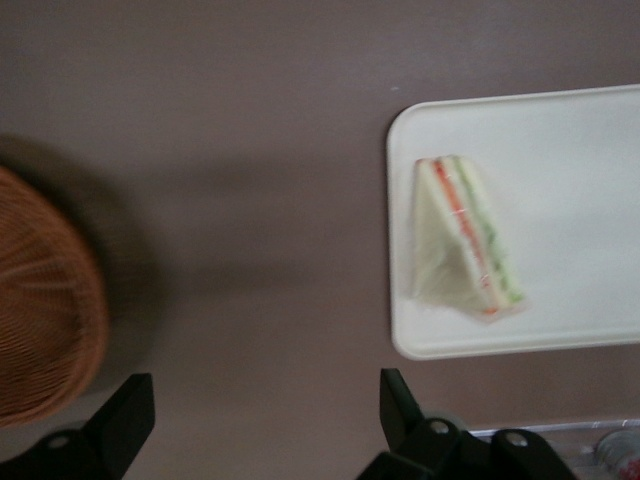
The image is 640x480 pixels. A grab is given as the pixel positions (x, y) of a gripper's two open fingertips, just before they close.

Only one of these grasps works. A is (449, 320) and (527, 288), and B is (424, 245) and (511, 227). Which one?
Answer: B

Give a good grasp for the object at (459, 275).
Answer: [[429, 261], [515, 245]]

